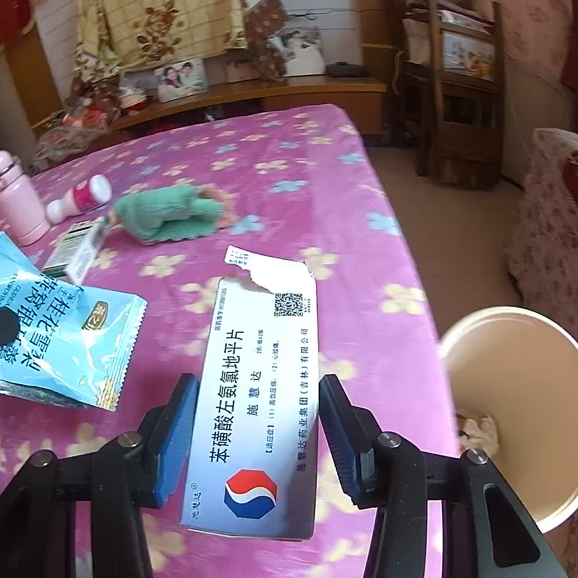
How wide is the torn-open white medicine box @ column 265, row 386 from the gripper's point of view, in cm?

Around 4.4cm

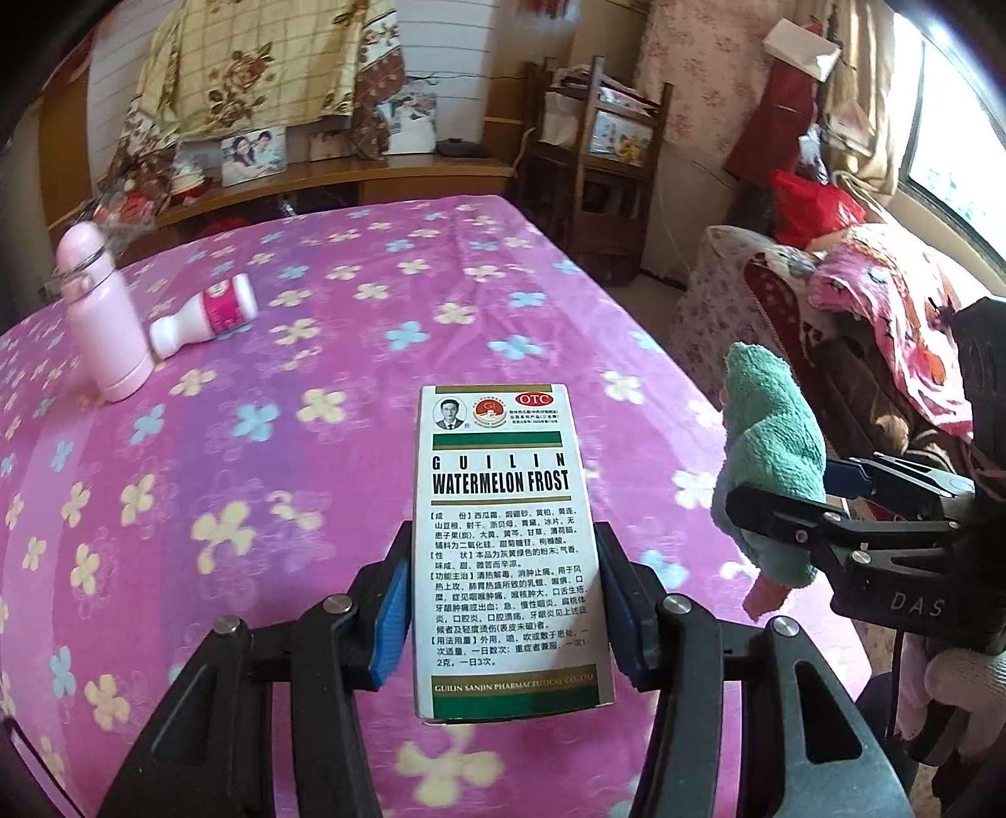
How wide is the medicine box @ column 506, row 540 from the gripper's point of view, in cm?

Around 5.0cm

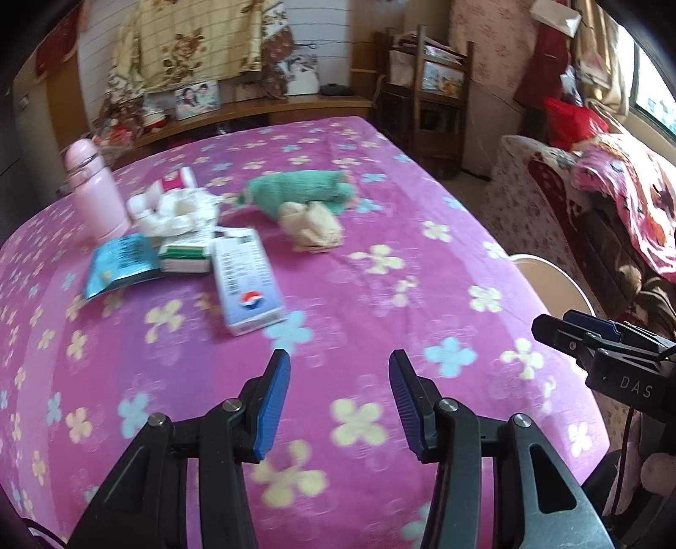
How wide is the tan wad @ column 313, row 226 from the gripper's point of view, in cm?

Around 6.1cm

